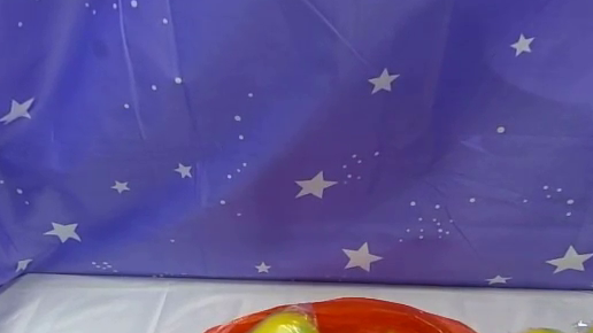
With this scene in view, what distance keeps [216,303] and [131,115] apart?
0.942ft

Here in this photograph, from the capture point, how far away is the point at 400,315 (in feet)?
1.796

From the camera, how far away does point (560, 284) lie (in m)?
0.661

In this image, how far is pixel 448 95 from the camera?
0.543 metres

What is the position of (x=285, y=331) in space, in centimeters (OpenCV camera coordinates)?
(-1.1, 18.7, 53.1)

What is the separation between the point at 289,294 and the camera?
2.279 feet

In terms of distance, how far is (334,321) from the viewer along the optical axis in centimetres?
57.9

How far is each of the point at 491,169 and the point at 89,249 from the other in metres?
0.507

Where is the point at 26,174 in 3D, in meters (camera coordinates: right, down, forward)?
(-0.310, 0.011, 0.617)

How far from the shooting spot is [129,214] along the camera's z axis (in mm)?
642

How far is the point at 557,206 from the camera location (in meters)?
0.600

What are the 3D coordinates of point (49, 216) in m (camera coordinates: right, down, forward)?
(-0.310, 0.070, 0.667)

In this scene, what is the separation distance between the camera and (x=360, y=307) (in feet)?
1.857

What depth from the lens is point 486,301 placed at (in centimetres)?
67.3
